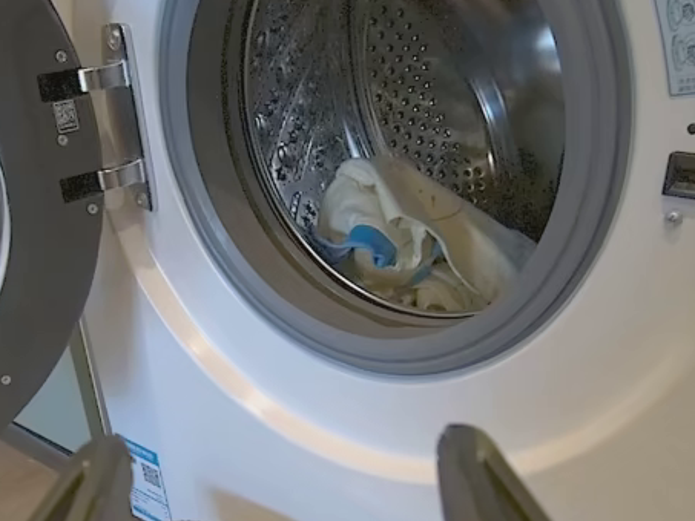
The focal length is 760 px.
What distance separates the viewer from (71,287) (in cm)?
57.3

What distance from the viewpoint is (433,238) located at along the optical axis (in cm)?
64.6

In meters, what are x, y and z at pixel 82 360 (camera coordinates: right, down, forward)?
(-0.276, 0.103, 0.750)

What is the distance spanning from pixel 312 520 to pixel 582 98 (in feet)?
1.33

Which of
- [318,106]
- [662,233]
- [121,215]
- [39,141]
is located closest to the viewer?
[662,233]

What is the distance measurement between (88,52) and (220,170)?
0.13 metres

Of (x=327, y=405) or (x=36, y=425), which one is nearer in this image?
(x=327, y=405)

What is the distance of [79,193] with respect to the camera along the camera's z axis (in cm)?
56.0

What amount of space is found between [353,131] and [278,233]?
0.25m

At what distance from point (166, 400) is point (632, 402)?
0.42m

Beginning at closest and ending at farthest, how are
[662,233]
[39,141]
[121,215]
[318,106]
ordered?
1. [662,233]
2. [39,141]
3. [121,215]
4. [318,106]

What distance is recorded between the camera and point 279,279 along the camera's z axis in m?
0.59

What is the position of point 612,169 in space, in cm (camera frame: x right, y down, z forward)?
(13.3, -4.5, 40.0)

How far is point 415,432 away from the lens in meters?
0.54

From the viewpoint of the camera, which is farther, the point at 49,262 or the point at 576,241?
the point at 49,262

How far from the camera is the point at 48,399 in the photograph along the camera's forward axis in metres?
0.82

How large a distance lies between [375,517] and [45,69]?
0.41 meters

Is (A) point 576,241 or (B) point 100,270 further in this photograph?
(B) point 100,270

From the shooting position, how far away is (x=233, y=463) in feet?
2.15

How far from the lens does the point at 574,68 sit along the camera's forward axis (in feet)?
1.28

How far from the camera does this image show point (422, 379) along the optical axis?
0.52 meters

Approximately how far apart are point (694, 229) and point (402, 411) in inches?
9.40

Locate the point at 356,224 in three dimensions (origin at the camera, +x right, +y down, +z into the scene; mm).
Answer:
(5, -29, 636)
